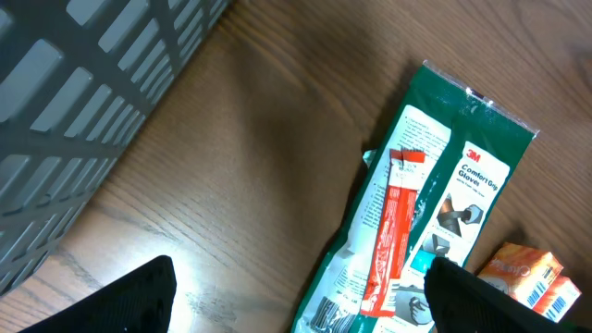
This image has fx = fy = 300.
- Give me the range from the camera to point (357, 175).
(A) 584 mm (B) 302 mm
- B
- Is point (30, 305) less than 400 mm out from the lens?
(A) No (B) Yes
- B
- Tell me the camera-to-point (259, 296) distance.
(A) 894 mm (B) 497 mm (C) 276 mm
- C
